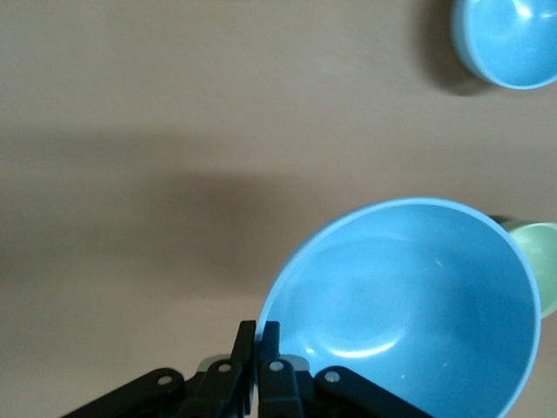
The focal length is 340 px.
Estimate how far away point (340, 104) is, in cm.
34.2
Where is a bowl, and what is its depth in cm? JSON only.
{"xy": [411, 292], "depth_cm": 17.6}
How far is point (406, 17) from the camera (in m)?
0.324
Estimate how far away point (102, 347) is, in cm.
39.4
